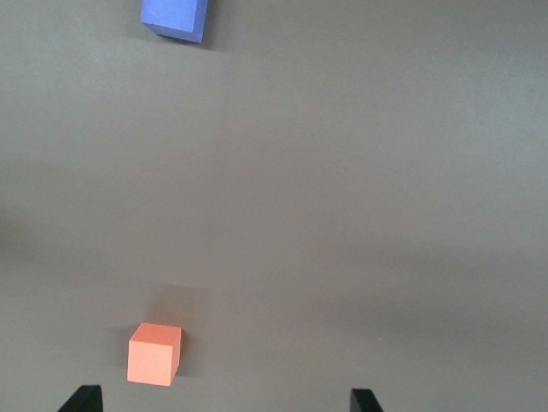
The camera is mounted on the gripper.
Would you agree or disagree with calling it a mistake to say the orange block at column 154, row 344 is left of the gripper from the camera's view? disagree
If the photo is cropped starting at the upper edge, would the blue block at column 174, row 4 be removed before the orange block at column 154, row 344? yes
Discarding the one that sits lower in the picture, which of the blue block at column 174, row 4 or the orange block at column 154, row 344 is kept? the blue block
